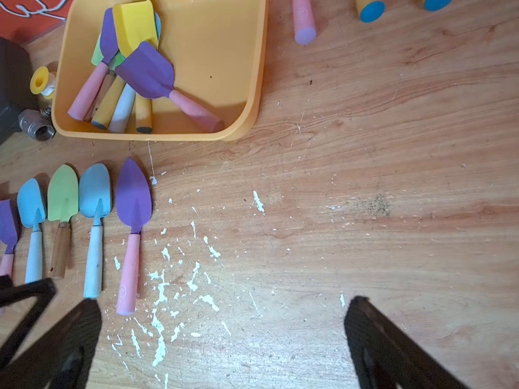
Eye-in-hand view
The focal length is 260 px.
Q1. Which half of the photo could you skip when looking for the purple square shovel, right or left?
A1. Right

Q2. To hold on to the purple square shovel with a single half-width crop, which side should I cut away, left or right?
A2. Right

